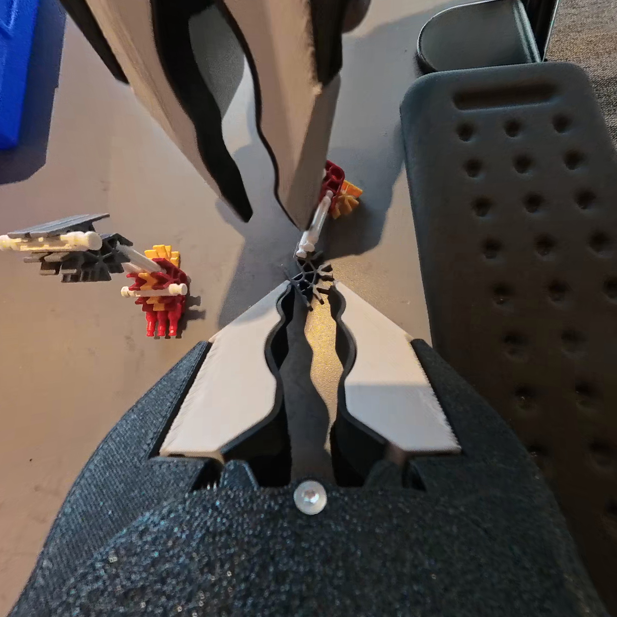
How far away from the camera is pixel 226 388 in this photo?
7.8 centimetres

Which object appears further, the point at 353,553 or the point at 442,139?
the point at 442,139

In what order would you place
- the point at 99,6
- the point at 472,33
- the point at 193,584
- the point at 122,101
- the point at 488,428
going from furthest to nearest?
the point at 122,101 → the point at 472,33 → the point at 99,6 → the point at 488,428 → the point at 193,584

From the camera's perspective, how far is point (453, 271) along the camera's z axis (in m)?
0.13

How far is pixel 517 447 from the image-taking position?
0.06m

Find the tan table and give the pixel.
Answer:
[69,397]

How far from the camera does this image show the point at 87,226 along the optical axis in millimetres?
108

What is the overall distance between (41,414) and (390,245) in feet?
0.70

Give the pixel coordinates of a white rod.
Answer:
(313, 229)

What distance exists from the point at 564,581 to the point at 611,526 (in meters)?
0.10

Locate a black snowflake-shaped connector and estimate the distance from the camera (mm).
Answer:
(309, 274), 154 mm

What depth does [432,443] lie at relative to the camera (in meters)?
0.06

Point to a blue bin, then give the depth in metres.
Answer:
[3,67], 0.184 metres

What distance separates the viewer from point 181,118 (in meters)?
0.11

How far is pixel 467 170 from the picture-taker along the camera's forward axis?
5.56 inches

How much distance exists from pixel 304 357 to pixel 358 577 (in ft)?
0.36

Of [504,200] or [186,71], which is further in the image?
[504,200]

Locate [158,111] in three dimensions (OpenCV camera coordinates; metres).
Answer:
(-0.055, -0.072, 0.108)

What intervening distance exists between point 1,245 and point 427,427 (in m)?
0.14

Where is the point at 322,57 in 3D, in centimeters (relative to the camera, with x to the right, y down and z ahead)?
(0.4, -6.5, 7.6)

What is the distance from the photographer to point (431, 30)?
0.593ft
